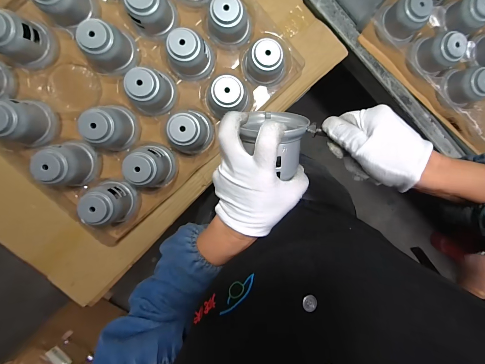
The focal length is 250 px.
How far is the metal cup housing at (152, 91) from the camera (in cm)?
48.3
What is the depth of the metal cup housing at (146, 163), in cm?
49.4
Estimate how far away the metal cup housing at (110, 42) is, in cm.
46.7
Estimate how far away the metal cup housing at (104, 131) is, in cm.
47.9
